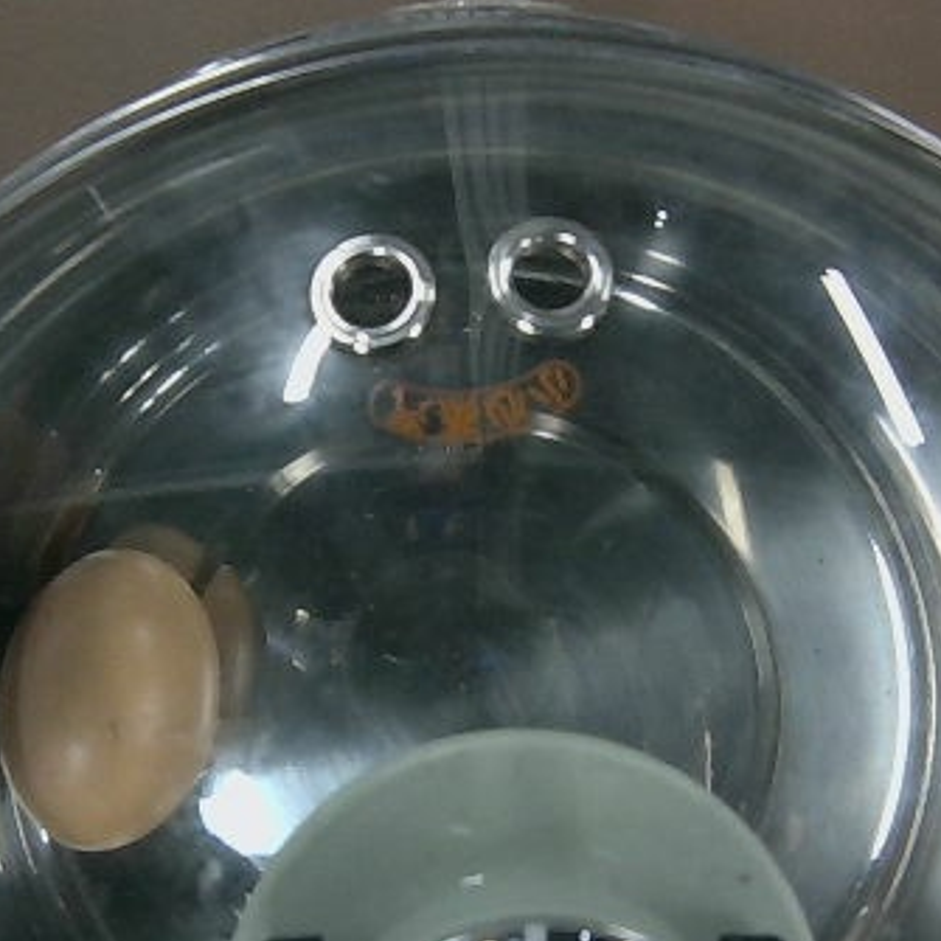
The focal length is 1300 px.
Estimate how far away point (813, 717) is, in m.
0.278
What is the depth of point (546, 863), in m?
0.153
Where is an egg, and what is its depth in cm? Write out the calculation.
Pixel: (108, 698)
Edge pixels: (109, 549), (109, 849)
Span in the image = 849 − 549 = 300 px
Actual span ≈ 5.7 cm
Depth = focal length × actual span / span in the image = 1300 × 5.7 / 300 = 24.7 cm
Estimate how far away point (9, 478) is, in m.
0.226
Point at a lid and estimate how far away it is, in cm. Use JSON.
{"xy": [731, 509], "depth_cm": 27.0}
